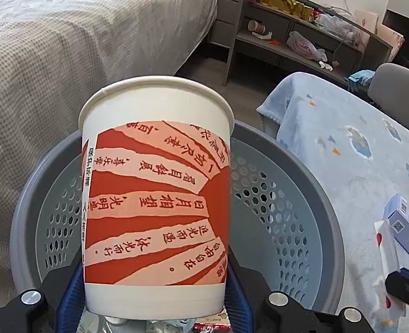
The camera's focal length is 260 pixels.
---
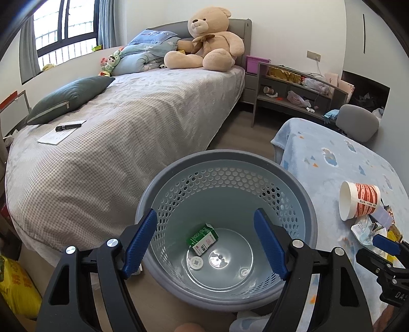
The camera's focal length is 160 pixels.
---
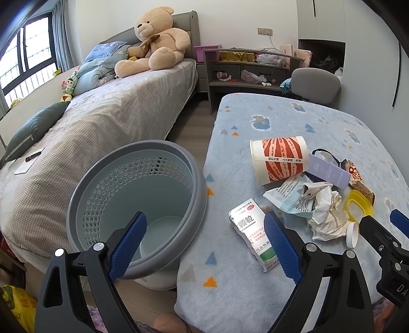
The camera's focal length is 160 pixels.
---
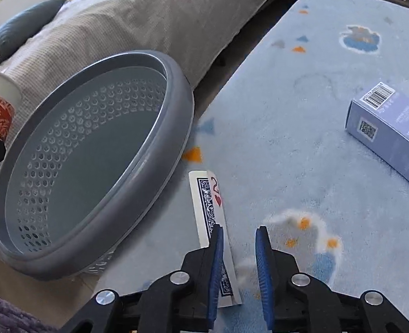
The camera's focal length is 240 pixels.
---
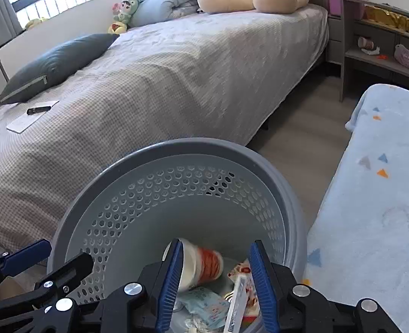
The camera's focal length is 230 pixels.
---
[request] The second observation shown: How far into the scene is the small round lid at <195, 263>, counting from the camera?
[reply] 36.9 centimeters.
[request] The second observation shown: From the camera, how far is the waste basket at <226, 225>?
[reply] 43.2 centimeters.
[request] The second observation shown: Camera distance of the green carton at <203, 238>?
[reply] 39.0 centimeters.
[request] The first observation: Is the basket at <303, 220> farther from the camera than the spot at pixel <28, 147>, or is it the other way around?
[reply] The spot at pixel <28, 147>.
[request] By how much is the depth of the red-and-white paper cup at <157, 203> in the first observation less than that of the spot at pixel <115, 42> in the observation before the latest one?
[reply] 41.7 centimeters.
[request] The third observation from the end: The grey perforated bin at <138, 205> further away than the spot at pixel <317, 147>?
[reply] Yes.
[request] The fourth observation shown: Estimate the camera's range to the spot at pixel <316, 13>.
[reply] 28.5 centimeters.
